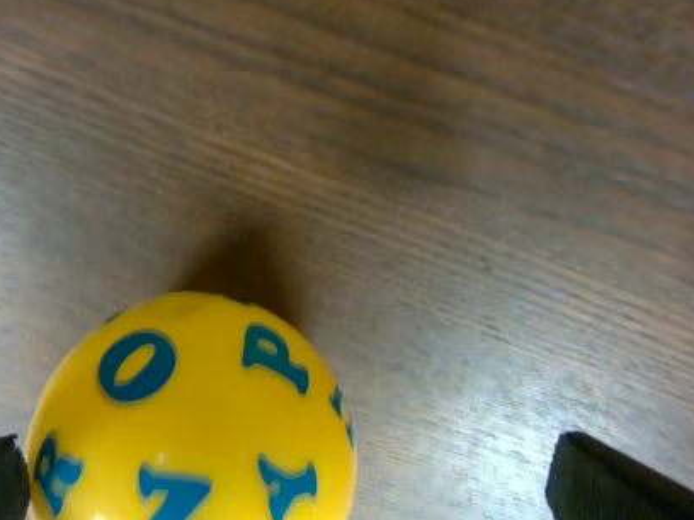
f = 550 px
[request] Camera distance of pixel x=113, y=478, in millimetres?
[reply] roughly 80 mm
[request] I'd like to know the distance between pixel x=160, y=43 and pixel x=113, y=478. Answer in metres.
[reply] roughly 0.084 m
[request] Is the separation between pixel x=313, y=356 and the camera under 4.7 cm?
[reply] no
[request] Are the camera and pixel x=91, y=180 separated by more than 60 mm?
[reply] yes
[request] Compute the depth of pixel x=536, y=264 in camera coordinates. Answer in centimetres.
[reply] roughly 13.4 cm
